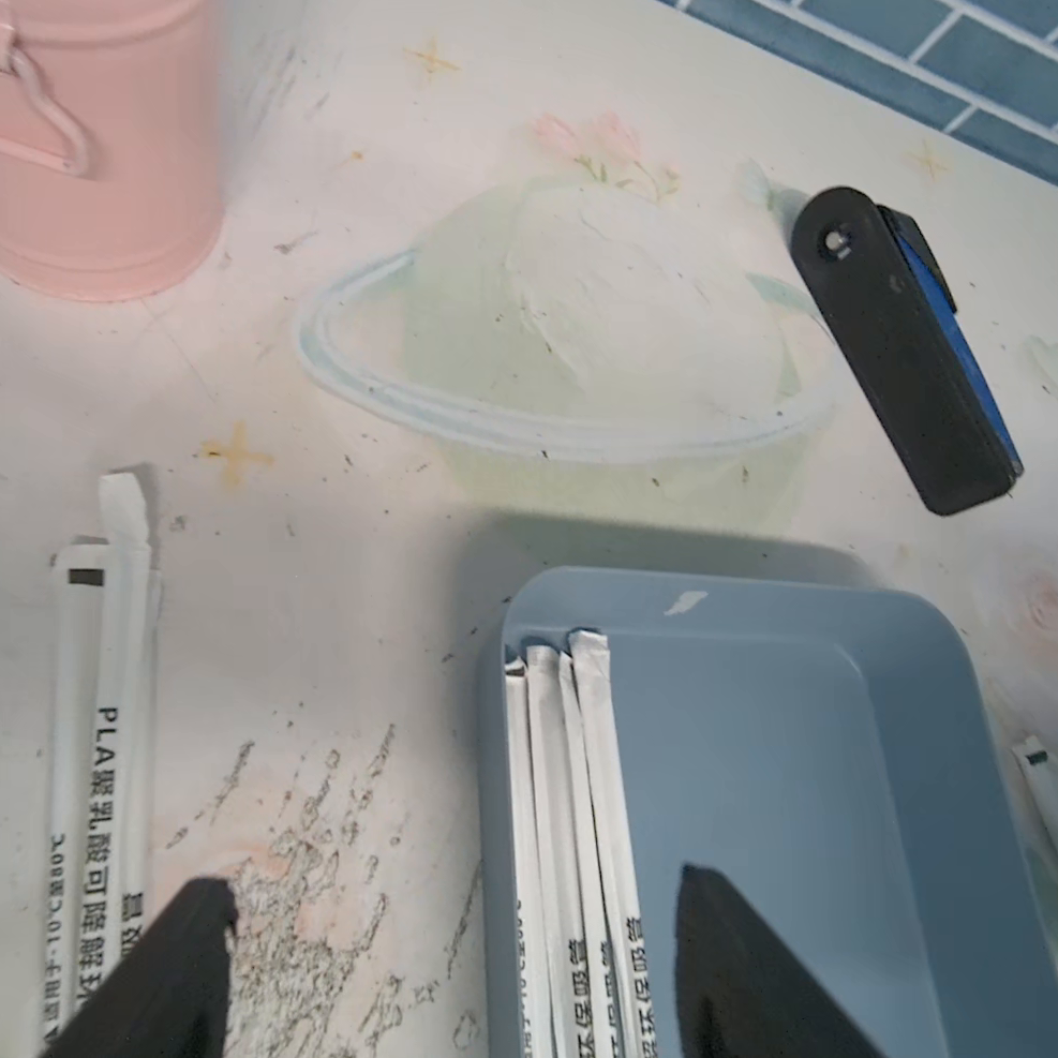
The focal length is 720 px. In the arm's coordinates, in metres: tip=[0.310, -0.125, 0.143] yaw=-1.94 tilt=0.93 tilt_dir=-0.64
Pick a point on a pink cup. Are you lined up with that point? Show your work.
Pink cup: pixel (56, 64)
Spot straight below the gripper: (294, 843)
Offset right in the picture ≈ -0.083 m
Offset up in the picture ≈ 0.162 m
Picture right, in the arm's axes = (cos(yaw), sin(yaw)) = (cos(-1.94), sin(-1.94)) = (-0.361, -0.933)
Picture up, in the arm's axes = (-sin(yaw), cos(yaw)) = (0.933, -0.361)
Move = offset right × picture right + offset up × picture up = -0.083 × (-0.361, -0.933) + 0.162 × (0.933, -0.361) = (0.181, 0.019) m
New position = tip + move = (0.310, -0.125) + (0.181, 0.019) = (0.491, -0.106) m
Distance to move = √(0.181² + 0.019²) = 0.182 m
Lined up (within 0.02 m)? 0.182 ≥ 0.02, so no
